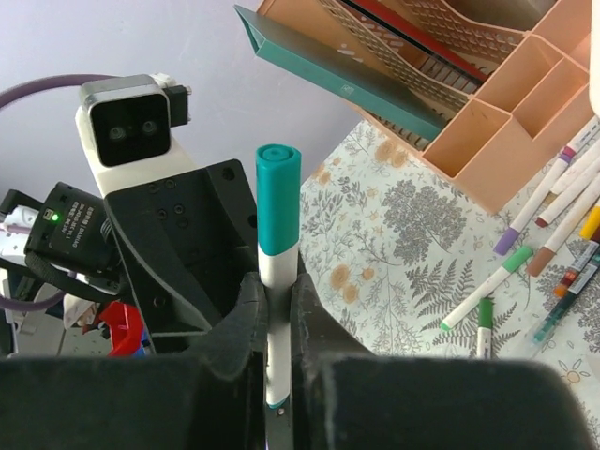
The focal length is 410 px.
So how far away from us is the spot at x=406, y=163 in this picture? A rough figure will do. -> about 62 centimetres
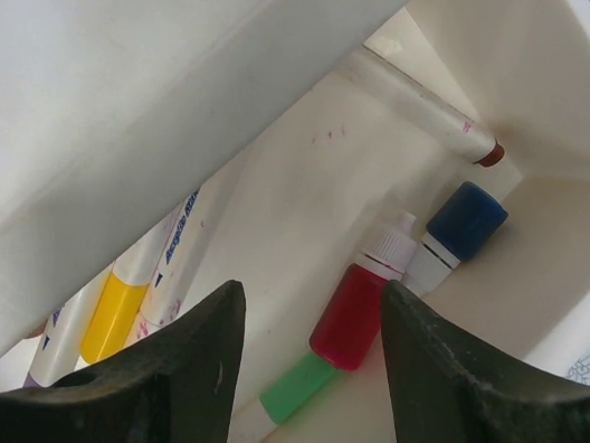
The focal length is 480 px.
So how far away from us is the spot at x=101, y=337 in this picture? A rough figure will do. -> about 16 centimetres
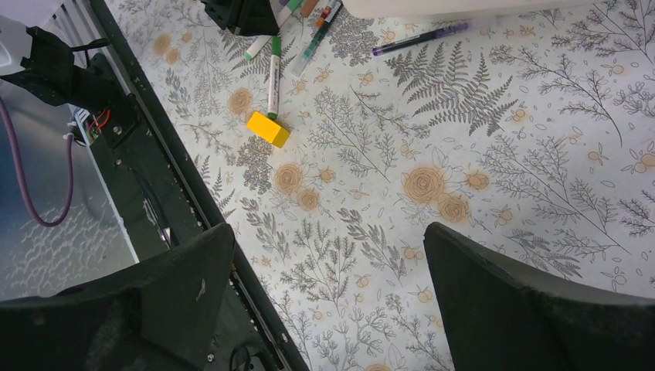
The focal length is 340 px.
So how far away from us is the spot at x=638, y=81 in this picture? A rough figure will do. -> about 32 centimetres
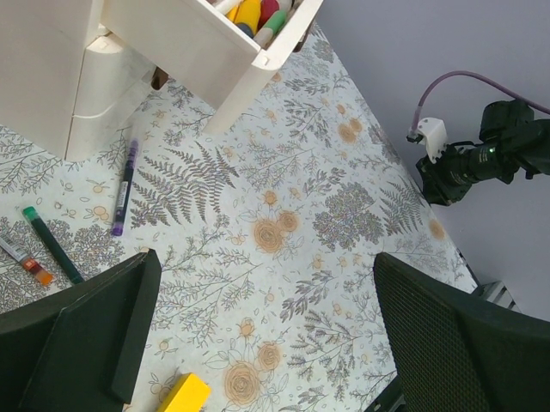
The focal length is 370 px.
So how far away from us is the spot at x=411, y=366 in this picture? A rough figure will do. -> about 11 centimetres
